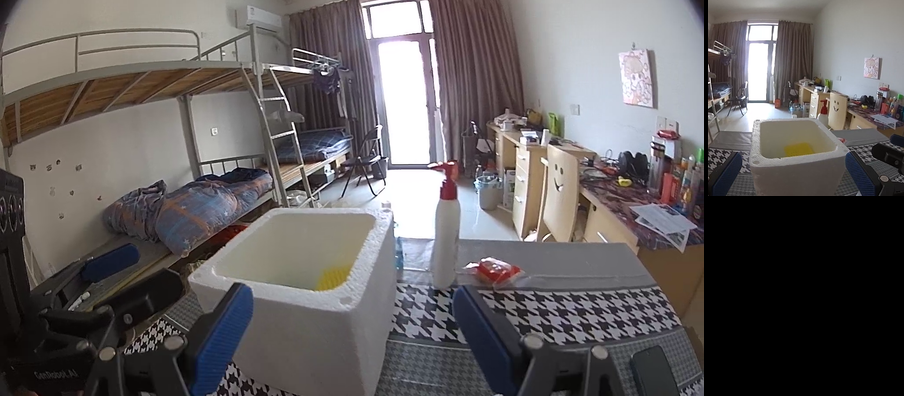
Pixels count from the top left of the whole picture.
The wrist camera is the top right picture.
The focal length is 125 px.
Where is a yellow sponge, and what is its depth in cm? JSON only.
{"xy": [798, 148], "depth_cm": 32.7}
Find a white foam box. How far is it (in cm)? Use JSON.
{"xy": [797, 165], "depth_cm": 16.9}
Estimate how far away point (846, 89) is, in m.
2.029
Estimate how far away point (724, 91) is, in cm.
279.1
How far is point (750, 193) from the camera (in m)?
0.258
